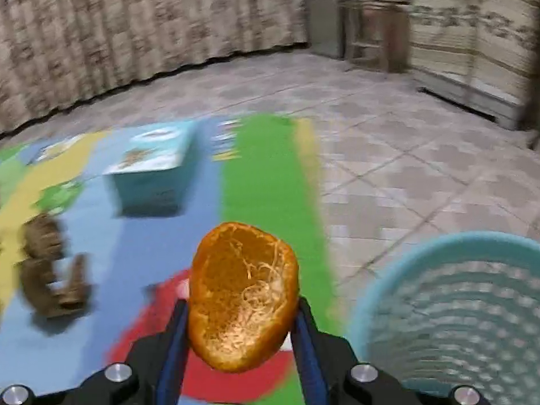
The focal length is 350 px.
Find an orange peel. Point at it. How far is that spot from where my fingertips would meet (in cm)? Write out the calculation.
Where the fingertips would meet: at (242, 312), depth ≈ 12.9 cm
Orange peel: at (244, 298), depth ≈ 10.6 cm
Ahead = object depth - fingertip depth = 10.6 - 12.9 = -2.3 cm
Right of the fingertips ≈ 0.1 cm
Down from the fingertips ≈ -1.1 cm
Distance = sqrt(ahead^2 + right^2 + down^2) = sqrt((-2.3)^2 + 0.1^2 + (-1.1)^2) = 2.6 cm
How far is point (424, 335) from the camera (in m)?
0.30
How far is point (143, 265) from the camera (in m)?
0.28
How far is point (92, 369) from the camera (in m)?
0.20
